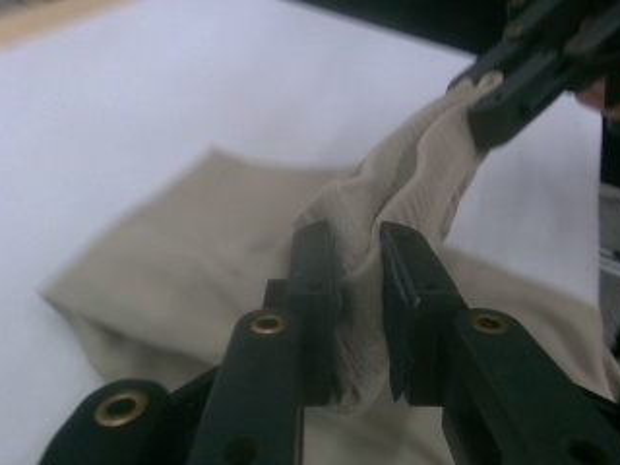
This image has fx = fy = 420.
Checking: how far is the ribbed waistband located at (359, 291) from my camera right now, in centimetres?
9.8cm

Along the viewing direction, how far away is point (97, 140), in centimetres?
29.4cm

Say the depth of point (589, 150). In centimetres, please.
37.1cm

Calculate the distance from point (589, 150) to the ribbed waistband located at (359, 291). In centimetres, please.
37.4cm

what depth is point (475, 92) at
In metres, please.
0.169m

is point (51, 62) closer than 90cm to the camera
yes

